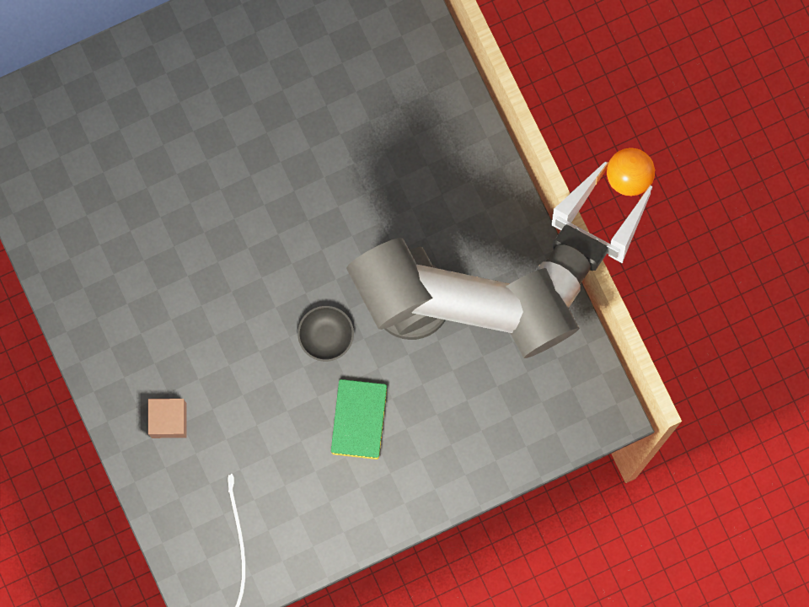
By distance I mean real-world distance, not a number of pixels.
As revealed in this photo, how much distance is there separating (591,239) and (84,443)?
128.1 centimetres

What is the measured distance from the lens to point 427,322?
13.178 ft

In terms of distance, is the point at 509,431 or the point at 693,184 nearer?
the point at 509,431

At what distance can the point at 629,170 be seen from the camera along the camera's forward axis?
3.975 m

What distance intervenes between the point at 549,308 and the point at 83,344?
739mm

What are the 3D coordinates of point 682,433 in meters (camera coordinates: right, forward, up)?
(0.501, 4.826, -0.235)

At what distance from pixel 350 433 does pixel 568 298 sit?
40.4 centimetres

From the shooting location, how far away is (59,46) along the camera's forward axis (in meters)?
4.139

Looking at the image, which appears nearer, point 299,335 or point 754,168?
point 299,335

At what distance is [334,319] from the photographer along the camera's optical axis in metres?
4.078

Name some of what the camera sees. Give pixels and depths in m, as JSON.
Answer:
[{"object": "sponge", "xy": [358, 419], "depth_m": 4.031}, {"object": "bowl", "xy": [325, 333], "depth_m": 4.077}]

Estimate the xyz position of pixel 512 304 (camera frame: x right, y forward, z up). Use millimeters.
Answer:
(156, 3849, -2)

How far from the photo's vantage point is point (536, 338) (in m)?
3.846

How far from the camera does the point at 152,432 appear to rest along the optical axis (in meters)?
4.006

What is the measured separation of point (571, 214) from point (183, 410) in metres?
0.651

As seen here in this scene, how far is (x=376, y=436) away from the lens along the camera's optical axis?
4027 mm

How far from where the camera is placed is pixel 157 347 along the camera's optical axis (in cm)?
408.0

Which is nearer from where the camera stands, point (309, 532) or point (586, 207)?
point (309, 532)
